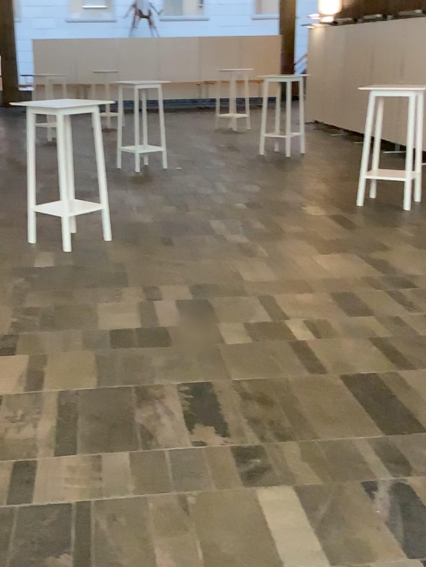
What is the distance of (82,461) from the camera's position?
294 cm

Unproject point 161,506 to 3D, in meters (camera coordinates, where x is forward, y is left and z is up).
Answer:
(2.67, 0.18, -0.79)

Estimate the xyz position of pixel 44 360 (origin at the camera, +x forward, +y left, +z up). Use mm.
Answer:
(3871, 890, -408)

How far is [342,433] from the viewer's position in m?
3.18

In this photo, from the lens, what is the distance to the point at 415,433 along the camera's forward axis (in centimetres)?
320

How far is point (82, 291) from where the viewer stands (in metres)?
4.89

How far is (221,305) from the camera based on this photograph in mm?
4682

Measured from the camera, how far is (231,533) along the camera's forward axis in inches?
99.9

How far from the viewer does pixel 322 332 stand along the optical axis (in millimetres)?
4265

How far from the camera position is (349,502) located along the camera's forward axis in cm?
272

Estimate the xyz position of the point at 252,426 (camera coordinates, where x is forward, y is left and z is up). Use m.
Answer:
(3.23, -0.17, -0.61)

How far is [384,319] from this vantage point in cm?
448
